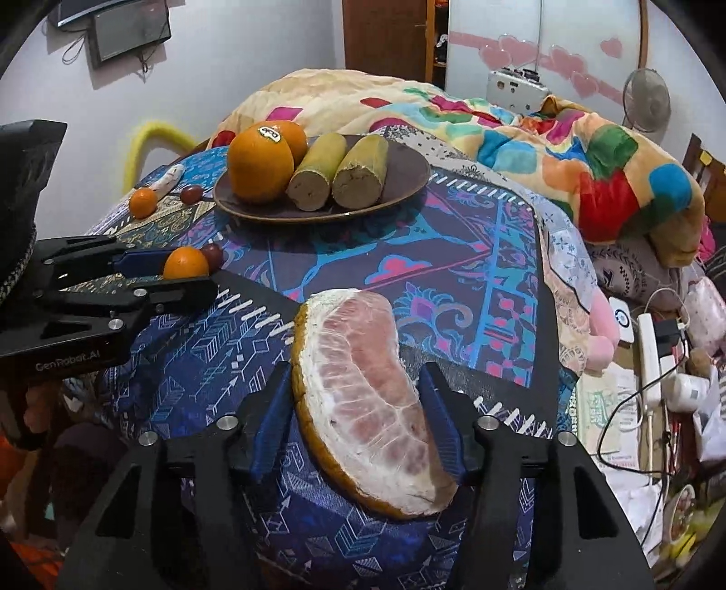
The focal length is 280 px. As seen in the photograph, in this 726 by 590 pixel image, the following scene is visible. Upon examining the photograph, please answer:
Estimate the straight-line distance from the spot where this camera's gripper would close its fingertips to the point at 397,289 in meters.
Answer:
0.057

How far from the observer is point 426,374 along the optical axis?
4.10 inches

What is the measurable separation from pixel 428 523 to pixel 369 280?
0.130 m

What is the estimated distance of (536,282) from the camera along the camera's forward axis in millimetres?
157

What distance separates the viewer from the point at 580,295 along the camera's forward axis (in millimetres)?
336

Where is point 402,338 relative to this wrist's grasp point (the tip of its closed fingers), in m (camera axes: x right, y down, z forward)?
(0.022, -0.018, 0.008)

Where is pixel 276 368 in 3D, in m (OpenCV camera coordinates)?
(-0.032, 0.028, 0.110)

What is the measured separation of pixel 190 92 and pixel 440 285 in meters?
1.623

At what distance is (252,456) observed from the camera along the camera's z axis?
2.51 inches

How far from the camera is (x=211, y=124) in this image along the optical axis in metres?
1.209

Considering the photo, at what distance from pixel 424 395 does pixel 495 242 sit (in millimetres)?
135

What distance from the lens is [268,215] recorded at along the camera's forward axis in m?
0.194

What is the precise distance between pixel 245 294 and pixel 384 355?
3.57 inches

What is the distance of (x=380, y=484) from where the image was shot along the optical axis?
8.0cm

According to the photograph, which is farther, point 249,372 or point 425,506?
point 249,372

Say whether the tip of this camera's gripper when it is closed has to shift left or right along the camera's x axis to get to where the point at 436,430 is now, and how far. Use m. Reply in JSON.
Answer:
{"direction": "right", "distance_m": 0.027}

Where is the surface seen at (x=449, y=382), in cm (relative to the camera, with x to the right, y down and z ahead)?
(4.3, 3.7, 12.0)

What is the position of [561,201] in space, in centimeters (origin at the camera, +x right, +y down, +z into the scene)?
(35.3, -17.0, 36.0)

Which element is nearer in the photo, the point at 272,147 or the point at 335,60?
the point at 272,147

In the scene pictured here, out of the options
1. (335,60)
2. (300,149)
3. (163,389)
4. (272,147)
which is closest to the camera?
(163,389)

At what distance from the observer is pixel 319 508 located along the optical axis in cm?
8.5

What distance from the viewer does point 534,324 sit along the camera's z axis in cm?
13.7

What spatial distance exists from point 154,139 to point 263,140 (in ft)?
4.326

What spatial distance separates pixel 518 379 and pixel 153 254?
22.1 cm

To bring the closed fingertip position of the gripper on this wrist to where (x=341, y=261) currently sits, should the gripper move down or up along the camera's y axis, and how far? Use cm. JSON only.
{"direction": "up", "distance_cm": 6.1}

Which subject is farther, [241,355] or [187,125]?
[187,125]

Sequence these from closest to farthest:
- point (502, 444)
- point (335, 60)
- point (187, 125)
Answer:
point (502, 444)
point (187, 125)
point (335, 60)
